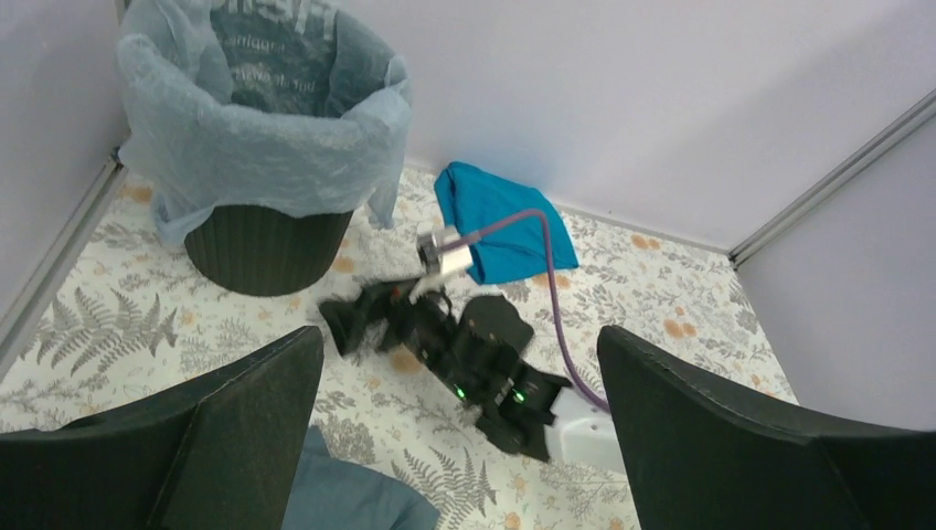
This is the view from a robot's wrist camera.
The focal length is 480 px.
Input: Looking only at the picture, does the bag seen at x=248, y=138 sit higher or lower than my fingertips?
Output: Higher
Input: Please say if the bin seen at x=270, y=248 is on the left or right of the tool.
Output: Left
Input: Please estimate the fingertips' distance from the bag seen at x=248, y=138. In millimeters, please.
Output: 289 millimeters
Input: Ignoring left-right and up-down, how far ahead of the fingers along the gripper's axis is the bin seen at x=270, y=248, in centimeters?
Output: 25.4 centimeters
